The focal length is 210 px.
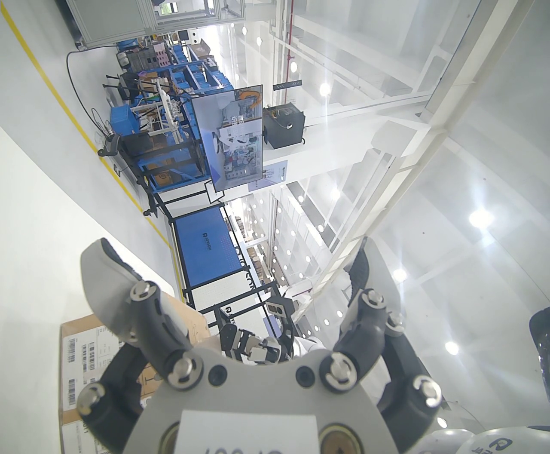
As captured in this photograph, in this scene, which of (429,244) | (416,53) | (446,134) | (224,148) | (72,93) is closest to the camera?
(72,93)

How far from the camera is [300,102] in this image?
4.698 m

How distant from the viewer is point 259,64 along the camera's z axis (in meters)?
5.016

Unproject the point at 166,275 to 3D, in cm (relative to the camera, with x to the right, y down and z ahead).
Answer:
(-136.0, 63.3, 287.7)

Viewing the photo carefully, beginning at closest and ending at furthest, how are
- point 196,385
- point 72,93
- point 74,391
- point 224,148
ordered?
point 196,385 < point 74,391 < point 72,93 < point 224,148

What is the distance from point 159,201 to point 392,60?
15.782ft

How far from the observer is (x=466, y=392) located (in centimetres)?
396.8

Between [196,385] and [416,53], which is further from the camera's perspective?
[416,53]

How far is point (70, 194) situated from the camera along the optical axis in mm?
1400

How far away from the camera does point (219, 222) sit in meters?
4.057

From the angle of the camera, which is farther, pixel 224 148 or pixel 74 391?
pixel 224 148

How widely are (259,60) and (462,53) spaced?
13.656 ft

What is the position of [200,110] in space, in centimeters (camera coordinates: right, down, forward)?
(-69.7, -134.1, 225.4)

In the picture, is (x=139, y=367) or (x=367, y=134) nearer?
(x=139, y=367)

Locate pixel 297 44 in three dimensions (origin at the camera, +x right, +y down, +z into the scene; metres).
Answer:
(0.788, -4.166, 4.405)

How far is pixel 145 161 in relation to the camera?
2.717 metres

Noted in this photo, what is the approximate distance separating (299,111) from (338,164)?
4.806 ft

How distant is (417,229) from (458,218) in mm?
777

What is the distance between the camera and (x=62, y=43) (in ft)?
5.757

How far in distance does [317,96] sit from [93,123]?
439.2 cm

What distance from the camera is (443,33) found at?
2701 millimetres

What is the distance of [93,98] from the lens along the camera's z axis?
2244mm

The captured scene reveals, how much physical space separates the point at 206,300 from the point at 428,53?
17.649ft
